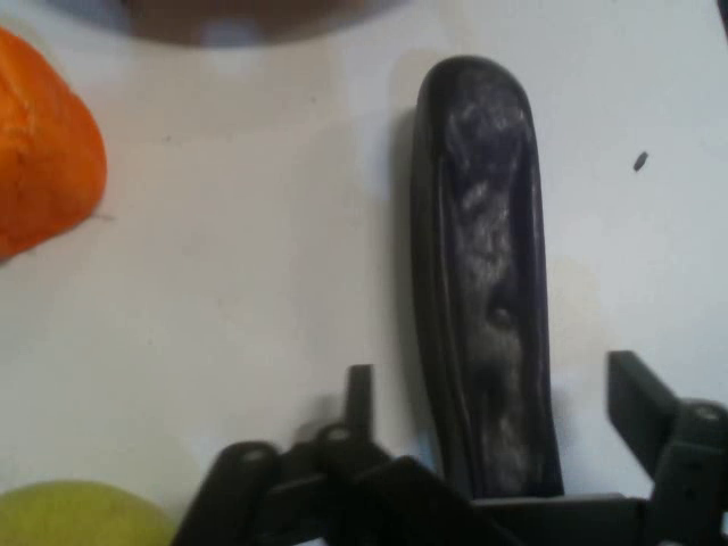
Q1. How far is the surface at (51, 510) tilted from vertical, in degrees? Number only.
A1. 25

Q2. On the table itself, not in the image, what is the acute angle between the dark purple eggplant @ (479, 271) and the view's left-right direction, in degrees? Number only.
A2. 89

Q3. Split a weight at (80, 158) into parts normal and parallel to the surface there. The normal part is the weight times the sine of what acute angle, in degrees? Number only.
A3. 9

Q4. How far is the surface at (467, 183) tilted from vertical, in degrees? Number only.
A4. 88

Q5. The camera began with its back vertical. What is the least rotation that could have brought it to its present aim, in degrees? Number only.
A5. 76

